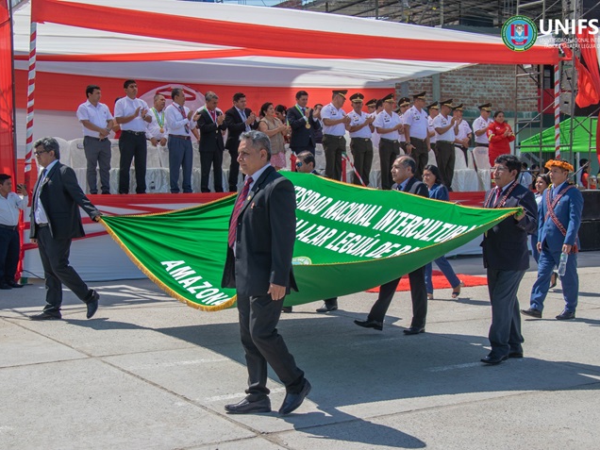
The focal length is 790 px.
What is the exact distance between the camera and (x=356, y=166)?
1537 centimetres

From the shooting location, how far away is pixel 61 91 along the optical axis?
1609 cm

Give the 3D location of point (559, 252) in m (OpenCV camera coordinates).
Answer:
(3.10, 0.33, 9.45)

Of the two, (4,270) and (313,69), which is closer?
(4,270)

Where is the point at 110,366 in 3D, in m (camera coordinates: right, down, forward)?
(-1.61, 1.21, 6.77)

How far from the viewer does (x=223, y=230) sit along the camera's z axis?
9.05 metres

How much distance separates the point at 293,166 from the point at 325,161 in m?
0.85

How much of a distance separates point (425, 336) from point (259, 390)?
317 centimetres

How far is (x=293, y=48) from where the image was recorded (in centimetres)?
1198

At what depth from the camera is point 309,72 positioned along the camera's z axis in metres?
18.4

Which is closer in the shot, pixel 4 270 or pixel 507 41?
pixel 4 270

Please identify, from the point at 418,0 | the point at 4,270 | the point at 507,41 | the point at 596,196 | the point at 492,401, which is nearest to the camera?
the point at 492,401

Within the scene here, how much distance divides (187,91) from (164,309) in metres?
8.91

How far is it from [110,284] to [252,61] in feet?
23.2

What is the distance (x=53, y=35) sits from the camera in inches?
548

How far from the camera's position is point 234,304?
268 inches

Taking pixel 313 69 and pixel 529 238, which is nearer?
pixel 529 238

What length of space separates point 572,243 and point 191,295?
4.48 metres

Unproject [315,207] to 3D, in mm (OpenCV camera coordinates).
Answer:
(178, -205, 9070)

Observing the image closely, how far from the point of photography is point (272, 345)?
529 centimetres

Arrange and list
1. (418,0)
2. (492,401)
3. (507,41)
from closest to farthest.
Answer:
(492,401) → (507,41) → (418,0)

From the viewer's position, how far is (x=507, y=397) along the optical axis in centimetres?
591

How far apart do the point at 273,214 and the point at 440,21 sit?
1976cm
